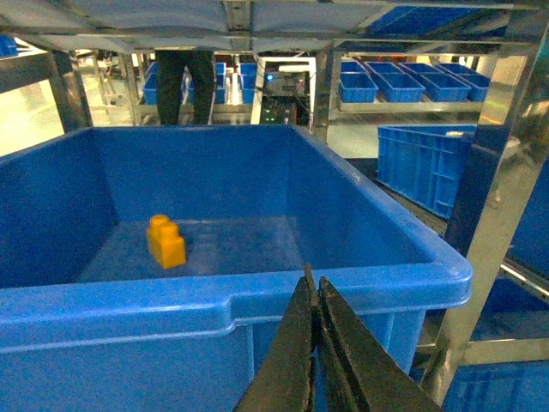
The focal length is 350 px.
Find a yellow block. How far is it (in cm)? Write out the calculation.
Location: (166, 244)
Edge pixels: (162, 215), (169, 267)
Size in the image = sqrt((169 - 162)^2 + (267 - 215)^2) = 52 px
Actual size: about 7.4 cm
Depth = focal length * actual size / size in the image = 350 * 7.4 / 52 = 49.8 cm
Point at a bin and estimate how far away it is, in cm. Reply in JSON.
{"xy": [422, 159], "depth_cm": 76.2}
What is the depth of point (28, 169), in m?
0.394
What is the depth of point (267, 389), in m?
0.063
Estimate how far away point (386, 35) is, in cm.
67.1
